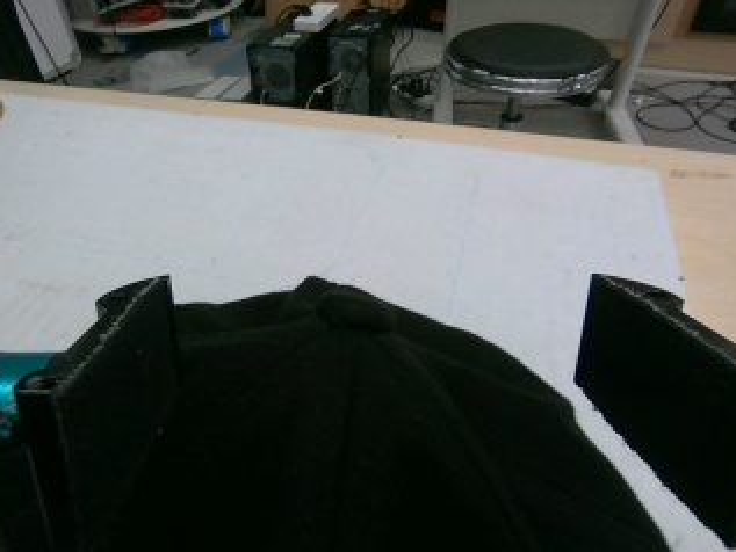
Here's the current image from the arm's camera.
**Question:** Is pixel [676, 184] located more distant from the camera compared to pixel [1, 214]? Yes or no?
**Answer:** yes

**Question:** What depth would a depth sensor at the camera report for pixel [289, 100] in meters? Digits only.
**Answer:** 1.611

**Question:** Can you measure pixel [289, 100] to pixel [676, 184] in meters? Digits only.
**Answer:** 1.392

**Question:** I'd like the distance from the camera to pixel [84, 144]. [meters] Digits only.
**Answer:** 0.431

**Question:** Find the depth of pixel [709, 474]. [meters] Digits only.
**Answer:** 0.074

